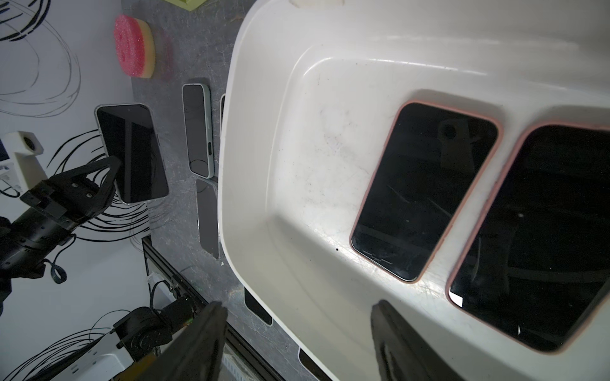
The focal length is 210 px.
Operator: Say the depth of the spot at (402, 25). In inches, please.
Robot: 6.2 in
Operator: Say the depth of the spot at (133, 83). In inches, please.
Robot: 20.5 in
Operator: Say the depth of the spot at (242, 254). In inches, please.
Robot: 10.8 in
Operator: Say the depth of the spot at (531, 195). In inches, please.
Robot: 5.7 in
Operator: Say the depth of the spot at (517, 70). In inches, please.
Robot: 5.6 in
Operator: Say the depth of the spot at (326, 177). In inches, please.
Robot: 9.8 in
